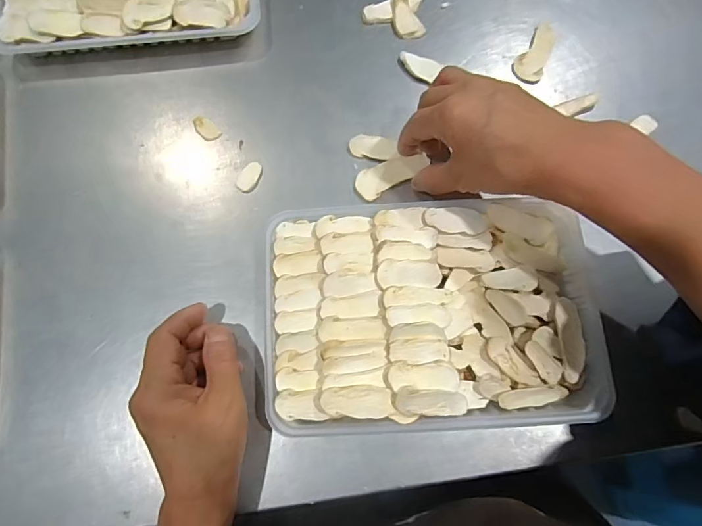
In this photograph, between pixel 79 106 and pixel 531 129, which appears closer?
pixel 531 129

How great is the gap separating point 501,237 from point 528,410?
0.124 m

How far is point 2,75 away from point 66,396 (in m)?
0.292

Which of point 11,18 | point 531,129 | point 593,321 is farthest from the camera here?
point 11,18

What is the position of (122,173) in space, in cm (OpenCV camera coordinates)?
(-20.4, -8.0, 37.5)

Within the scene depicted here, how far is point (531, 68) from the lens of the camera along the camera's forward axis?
38.5cm

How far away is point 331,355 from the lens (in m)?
0.291

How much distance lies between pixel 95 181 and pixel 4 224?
0.077m

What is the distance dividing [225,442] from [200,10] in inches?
13.73

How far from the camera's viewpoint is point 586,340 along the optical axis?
0.315 m

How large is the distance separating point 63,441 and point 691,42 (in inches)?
23.73

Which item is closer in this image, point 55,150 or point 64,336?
point 64,336

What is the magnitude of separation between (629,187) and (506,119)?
3.10 inches

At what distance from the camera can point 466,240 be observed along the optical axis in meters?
0.326

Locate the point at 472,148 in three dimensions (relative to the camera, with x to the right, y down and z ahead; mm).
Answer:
(77, -73, 279)

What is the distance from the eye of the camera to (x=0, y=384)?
0.313m

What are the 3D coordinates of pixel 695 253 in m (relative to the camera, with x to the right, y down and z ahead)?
(0.178, -0.005, 0.233)

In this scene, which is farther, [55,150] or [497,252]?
[55,150]

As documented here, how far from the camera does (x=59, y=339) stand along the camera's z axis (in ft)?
1.042

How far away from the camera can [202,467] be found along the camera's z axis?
0.251 meters

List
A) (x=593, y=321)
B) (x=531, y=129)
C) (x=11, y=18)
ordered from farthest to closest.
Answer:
(x=11, y=18)
(x=593, y=321)
(x=531, y=129)

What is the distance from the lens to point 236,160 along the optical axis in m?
0.414

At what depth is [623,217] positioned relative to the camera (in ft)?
0.810
